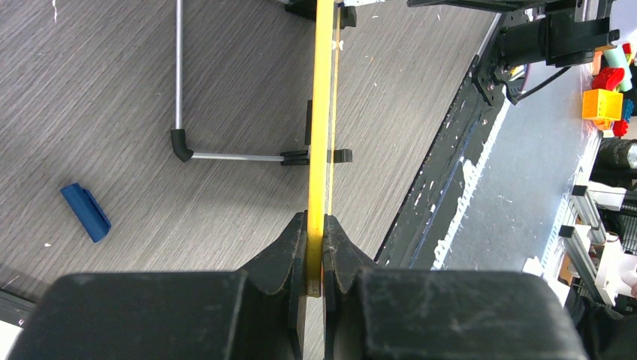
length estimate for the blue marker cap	42 mm
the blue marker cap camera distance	218 mm
